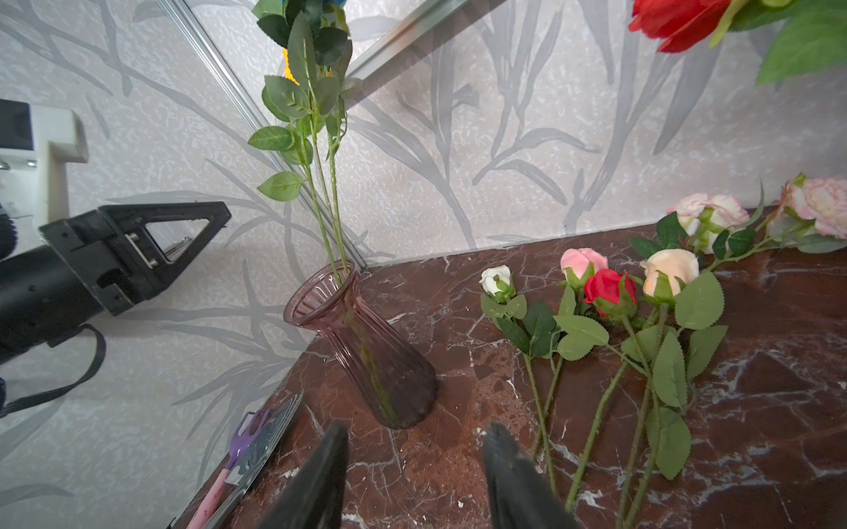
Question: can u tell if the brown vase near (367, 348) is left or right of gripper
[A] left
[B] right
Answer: A

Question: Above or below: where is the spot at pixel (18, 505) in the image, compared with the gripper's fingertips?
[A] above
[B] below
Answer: B

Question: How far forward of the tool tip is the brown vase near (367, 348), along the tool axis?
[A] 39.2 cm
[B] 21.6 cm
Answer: B

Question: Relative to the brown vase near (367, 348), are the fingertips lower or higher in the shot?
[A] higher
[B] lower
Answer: B

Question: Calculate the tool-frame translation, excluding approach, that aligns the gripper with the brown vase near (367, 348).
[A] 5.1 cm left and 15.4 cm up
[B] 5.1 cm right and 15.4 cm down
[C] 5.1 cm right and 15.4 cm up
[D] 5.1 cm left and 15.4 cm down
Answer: D

